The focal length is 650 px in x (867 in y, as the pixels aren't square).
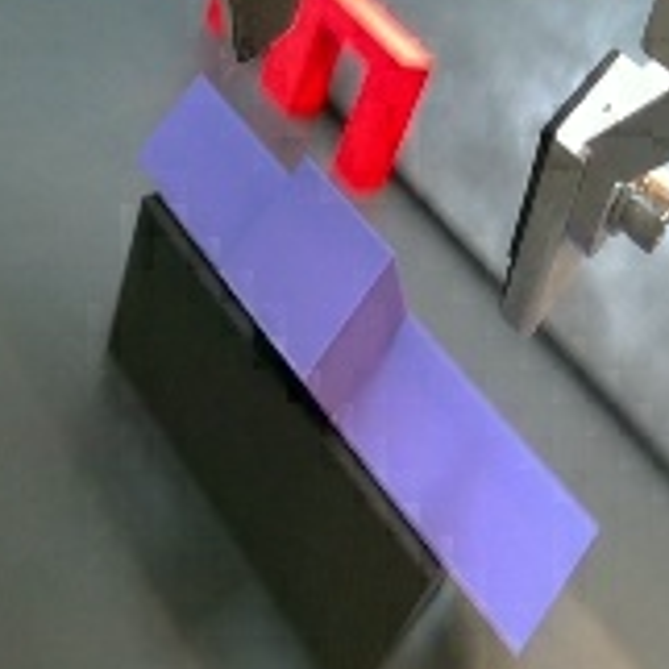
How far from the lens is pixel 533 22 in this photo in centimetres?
42.5

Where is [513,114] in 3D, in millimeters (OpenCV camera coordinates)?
(115, -106, 410)

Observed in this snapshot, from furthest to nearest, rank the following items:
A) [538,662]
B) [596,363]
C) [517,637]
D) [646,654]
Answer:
[596,363] > [646,654] > [538,662] > [517,637]

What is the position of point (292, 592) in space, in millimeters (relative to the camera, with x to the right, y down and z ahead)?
(-12, 56, 193)

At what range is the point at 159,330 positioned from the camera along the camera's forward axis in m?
0.21

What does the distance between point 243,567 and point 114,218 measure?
0.13 metres

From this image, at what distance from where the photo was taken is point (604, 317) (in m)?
0.37

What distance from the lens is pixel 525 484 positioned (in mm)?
164

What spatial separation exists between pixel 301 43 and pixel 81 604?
0.954ft

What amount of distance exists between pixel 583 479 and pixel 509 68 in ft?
0.70

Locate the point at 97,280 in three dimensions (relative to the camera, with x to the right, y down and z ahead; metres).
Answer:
(-0.089, -0.015, 0.244)

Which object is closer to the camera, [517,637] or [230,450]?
[517,637]

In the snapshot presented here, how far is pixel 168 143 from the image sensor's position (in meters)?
0.21

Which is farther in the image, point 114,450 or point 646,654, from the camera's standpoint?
point 646,654

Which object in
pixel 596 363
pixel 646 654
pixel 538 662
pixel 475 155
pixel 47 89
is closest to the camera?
pixel 538 662

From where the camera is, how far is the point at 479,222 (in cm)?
39.6

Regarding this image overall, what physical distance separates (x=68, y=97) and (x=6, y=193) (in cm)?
7.4

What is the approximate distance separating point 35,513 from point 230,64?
28.9 cm

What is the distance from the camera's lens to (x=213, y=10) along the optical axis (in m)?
0.43

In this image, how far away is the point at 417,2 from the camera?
0.44 meters

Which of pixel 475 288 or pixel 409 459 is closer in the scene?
pixel 409 459

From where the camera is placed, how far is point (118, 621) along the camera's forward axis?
174 millimetres
